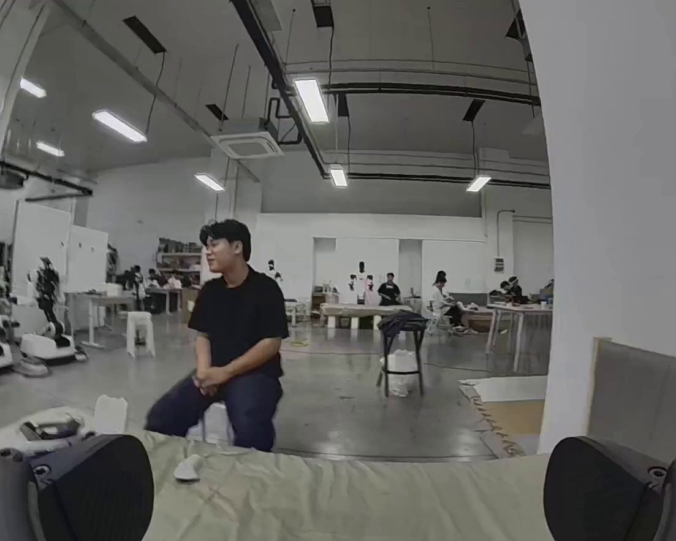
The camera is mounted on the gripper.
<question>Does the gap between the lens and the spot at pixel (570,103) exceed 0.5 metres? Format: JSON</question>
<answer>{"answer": true}</answer>
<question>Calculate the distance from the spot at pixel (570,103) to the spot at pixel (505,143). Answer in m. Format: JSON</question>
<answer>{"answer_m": 9.29}</answer>
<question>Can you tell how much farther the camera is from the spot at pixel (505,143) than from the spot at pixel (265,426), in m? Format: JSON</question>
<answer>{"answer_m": 7.72}</answer>
